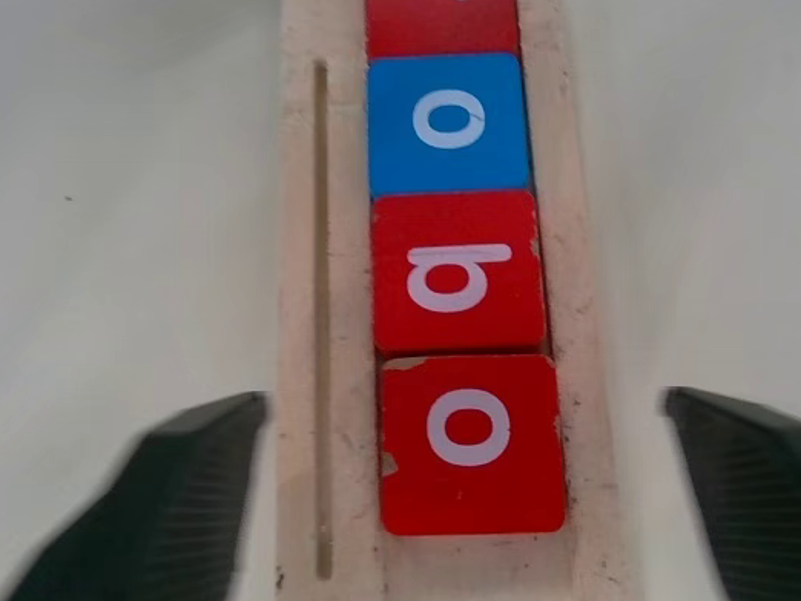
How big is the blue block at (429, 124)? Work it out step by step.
Physical size: about 3.0 cm
Edges: (368, 128), (526, 119)
Apparent size = sqrt((526 - 368)^2 + (128 - 119)^2) = 158 px
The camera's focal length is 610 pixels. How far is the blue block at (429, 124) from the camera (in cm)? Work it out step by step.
Distance = focal length * physical size / apparent size = 610 * 3.0 / 158 = 11.6 cm
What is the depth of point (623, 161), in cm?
13.6
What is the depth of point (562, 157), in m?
0.119
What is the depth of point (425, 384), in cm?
10.0
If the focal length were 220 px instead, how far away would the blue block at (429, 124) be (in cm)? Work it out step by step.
Distance = focal length * physical size / apparent size = 220 * 3.0 / 158 = 4.2 cm
